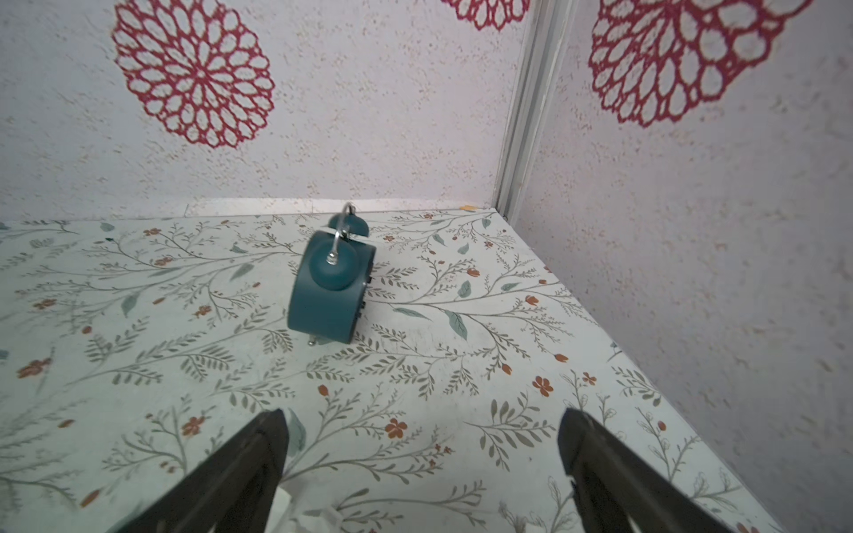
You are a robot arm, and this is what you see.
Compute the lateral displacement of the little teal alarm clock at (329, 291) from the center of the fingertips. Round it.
8 centimetres to the left.
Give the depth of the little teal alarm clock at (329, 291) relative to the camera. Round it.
About 24 centimetres.
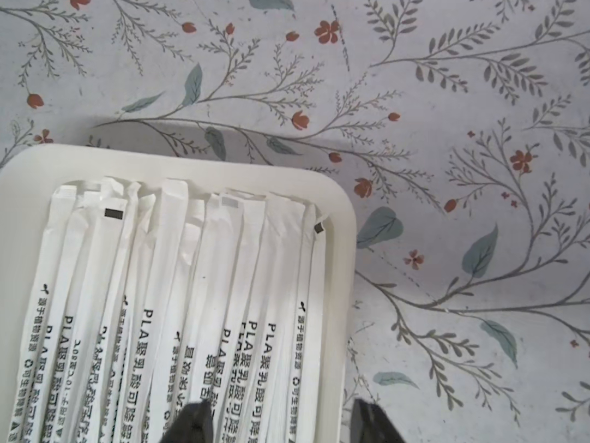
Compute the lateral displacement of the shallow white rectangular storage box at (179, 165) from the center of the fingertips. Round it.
6 centimetres to the left.
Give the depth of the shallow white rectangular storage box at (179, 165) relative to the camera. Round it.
About 21 centimetres.
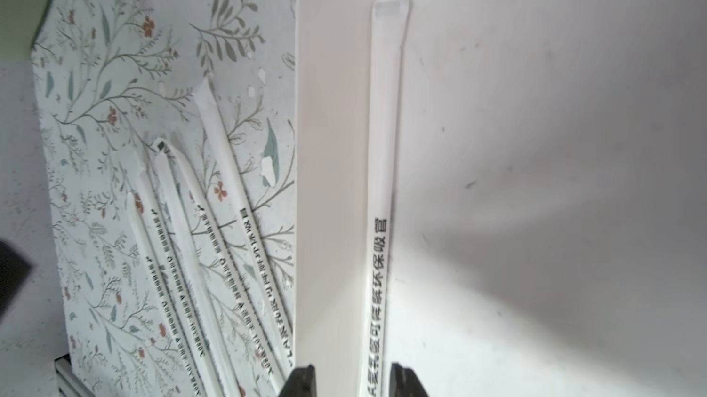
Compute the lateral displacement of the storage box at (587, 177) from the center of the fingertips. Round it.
8 centimetres to the right.
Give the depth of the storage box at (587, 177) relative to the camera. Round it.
About 10 centimetres.
